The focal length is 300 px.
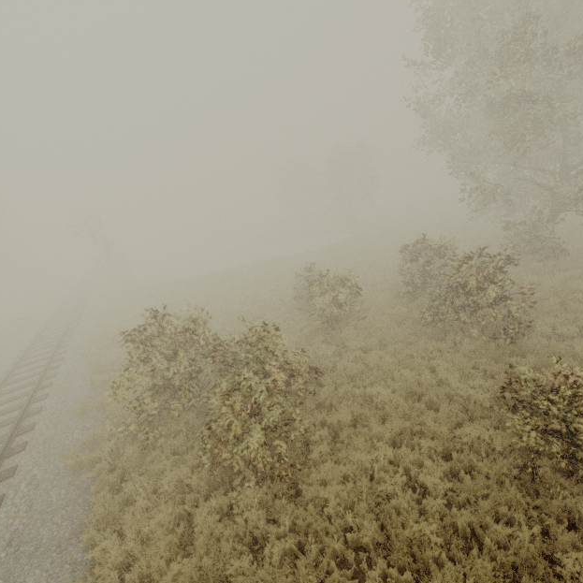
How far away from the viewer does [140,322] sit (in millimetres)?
19047

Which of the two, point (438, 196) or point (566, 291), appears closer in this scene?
point (566, 291)

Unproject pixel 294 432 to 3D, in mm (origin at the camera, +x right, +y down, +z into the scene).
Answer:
(66, 3019, 6427)

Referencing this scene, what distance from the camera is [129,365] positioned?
8583 millimetres

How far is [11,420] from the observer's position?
993 cm

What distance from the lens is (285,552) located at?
5190 millimetres

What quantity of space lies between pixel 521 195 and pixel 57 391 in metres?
27.2

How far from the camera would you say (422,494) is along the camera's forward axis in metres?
5.78

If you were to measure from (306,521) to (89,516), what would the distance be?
456cm

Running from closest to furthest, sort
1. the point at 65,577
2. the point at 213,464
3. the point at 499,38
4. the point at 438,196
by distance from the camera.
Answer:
the point at 65,577, the point at 213,464, the point at 499,38, the point at 438,196

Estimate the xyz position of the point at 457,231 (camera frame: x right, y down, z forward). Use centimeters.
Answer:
(1412, -512, 2534)

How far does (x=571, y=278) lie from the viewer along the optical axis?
13032 mm

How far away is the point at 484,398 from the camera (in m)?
7.12

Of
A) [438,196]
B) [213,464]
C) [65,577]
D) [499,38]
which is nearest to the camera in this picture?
[65,577]

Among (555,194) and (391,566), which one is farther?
(555,194)

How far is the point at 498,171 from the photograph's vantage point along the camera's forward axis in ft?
65.1

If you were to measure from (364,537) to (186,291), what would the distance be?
71.4 ft

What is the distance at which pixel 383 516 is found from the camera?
208 inches

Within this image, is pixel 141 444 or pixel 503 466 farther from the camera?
pixel 141 444
